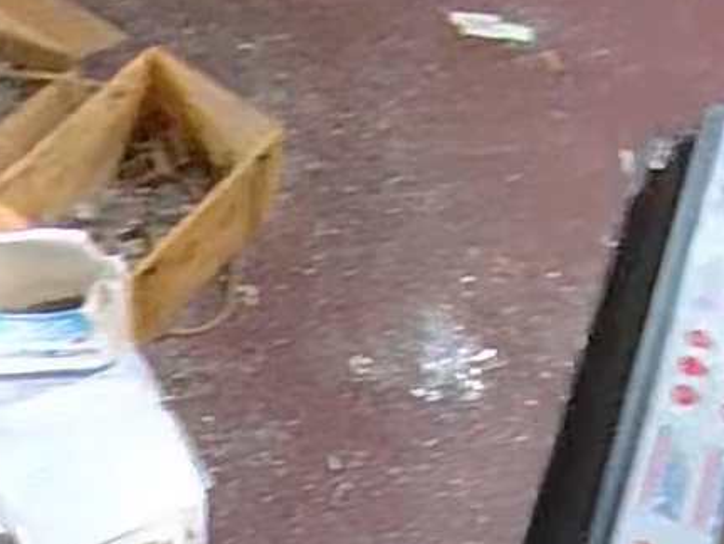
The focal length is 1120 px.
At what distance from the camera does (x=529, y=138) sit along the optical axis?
2049 mm

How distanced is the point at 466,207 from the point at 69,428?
879 millimetres

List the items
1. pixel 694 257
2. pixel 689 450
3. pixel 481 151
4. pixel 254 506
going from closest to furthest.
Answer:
pixel 689 450 < pixel 694 257 < pixel 254 506 < pixel 481 151

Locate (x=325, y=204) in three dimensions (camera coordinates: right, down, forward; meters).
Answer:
(-0.064, -0.115, 1.954)

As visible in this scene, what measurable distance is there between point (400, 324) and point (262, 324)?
221 millimetres

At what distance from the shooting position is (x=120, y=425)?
1.299m

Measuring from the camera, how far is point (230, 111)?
5.722 feet

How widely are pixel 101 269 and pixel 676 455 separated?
87.7 cm

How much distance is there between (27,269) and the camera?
1310 mm

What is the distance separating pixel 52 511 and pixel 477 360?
0.751 m

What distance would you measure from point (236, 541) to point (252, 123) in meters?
0.633

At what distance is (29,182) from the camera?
164.2 cm

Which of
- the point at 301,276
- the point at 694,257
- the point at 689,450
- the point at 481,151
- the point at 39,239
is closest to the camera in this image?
the point at 689,450

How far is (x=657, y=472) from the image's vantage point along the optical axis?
0.598 m

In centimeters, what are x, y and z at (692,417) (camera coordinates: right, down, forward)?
(18.2, 8.0, 61.7)

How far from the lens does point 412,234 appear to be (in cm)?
191.2

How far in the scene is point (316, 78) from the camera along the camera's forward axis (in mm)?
2126

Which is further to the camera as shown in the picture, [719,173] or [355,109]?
[355,109]

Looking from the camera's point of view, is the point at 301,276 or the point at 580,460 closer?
the point at 580,460

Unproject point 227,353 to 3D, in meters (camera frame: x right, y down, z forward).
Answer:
(-0.206, 0.125, 1.713)

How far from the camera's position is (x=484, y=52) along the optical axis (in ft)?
7.196

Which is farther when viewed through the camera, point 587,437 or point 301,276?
point 301,276

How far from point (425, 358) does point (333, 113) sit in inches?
21.62
